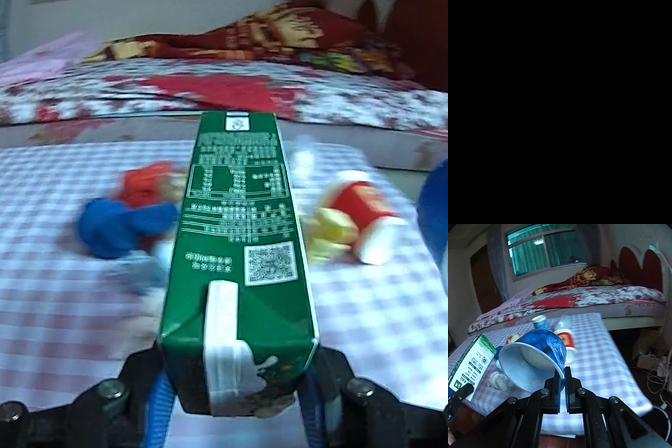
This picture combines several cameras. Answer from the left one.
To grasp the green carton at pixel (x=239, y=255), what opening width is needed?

39 mm.

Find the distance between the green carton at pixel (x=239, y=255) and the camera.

100 mm.

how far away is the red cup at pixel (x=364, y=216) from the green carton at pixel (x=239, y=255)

244 mm.

